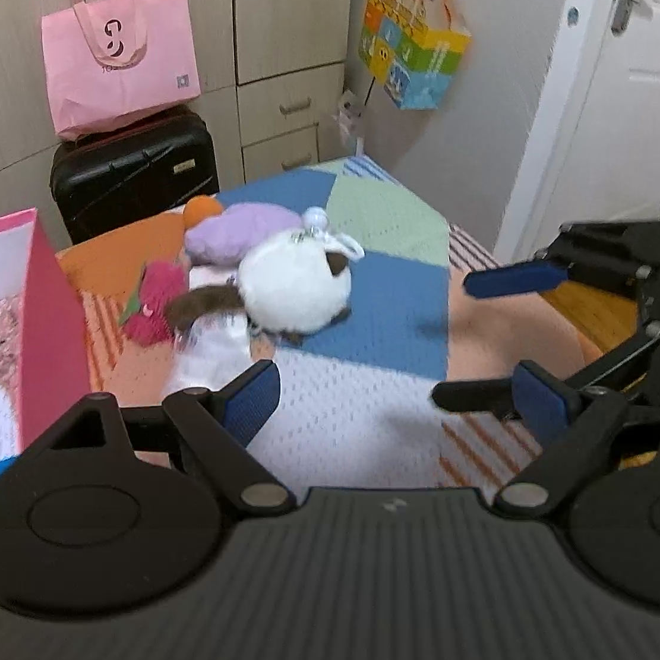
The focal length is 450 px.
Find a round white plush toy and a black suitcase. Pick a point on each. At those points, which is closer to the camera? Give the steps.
Round white plush toy: pixel (292, 281), depth: about 28.4 cm
Black suitcase: pixel (130, 174), depth: about 73.0 cm
Compare the depths: 28.4 < 73.0
Closer to the camera: round white plush toy
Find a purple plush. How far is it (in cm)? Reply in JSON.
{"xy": [223, 238], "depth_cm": 30.4}
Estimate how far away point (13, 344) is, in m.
0.216
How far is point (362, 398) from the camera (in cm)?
28.8
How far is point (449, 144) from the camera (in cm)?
99.2
